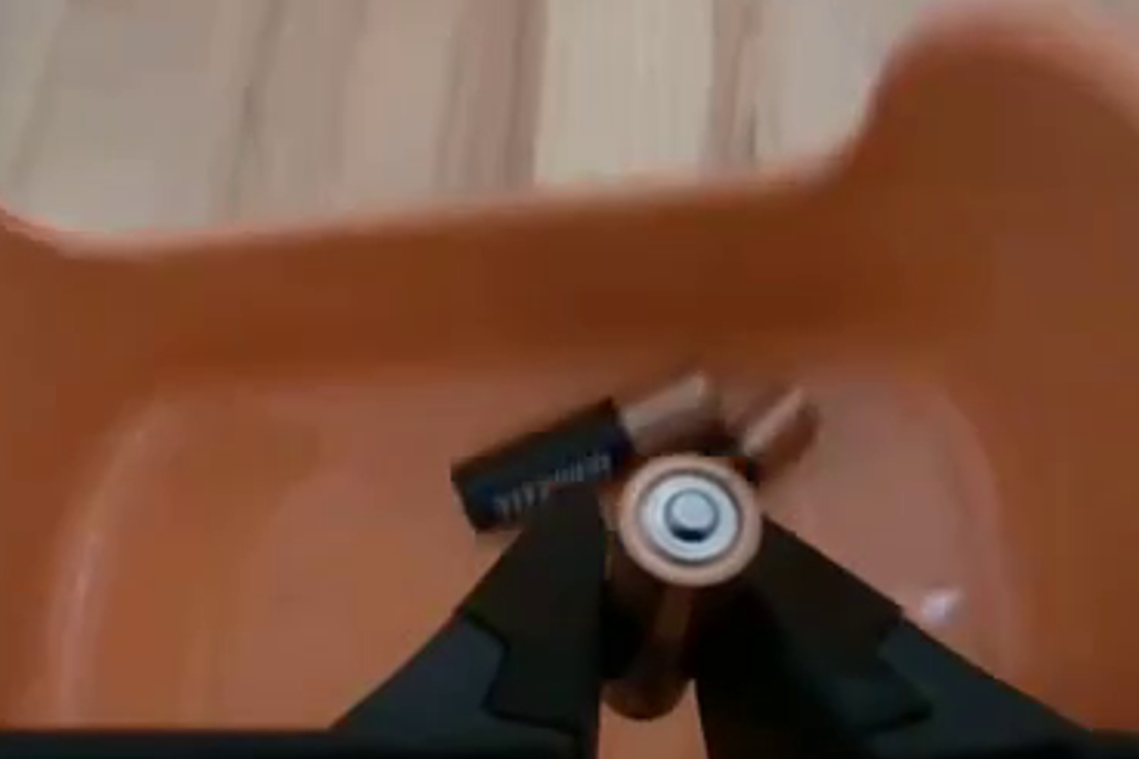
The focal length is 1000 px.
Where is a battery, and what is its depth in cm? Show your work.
Position in the image: (581, 452)
Opposite edges: (460, 501), (713, 395)
Apparent size = sqrt((713 - 460)**2 + (501 - 395)**2) = 274 px
Physical size ~ 4.8 cm
Distance from the camera = focal length * physical size / apparent size = 1000 * 4.8 / 274 = 17.5 cm
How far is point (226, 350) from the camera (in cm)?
19.1
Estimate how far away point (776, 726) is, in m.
0.07
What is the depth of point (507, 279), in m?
0.17
